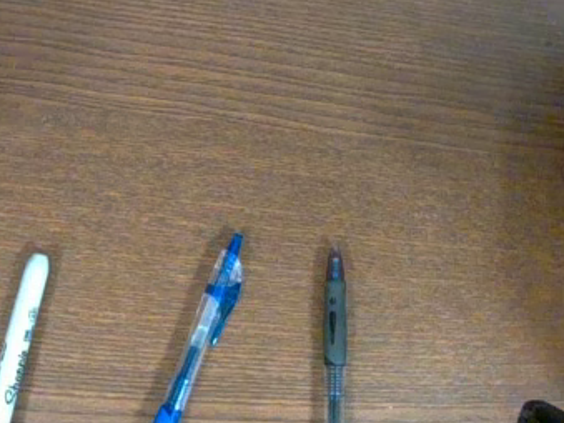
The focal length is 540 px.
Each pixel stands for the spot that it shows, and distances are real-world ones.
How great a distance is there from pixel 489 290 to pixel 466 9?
159 mm

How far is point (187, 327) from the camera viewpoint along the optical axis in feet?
0.85

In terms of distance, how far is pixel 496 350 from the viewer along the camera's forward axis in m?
0.28

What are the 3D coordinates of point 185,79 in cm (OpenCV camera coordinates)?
(-5.1, -6.9, 28.6)

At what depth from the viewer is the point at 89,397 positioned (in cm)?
24.7

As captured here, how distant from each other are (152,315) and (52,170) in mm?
89

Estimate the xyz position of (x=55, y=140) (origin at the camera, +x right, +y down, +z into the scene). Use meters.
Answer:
(-0.115, -0.036, 0.271)

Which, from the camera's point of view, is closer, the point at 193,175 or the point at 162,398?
the point at 162,398

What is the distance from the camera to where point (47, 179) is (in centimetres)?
26.6

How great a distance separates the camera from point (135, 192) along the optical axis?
27.0cm

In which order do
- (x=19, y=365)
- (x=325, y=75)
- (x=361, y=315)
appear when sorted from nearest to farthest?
(x=19, y=365)
(x=361, y=315)
(x=325, y=75)

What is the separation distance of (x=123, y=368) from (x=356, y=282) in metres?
0.12

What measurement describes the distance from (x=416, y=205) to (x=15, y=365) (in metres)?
0.21

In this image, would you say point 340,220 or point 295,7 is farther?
point 295,7

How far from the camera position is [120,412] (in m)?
0.25

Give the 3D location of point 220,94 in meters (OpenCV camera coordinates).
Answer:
(-0.033, -0.061, 0.287)

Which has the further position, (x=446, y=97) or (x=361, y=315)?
(x=446, y=97)

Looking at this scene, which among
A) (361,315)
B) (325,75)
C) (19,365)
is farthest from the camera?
(325,75)

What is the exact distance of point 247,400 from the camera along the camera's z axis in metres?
0.26

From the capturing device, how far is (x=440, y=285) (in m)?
0.28

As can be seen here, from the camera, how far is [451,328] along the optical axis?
27.7 cm

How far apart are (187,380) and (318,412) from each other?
0.07 metres

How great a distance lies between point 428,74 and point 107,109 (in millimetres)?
174
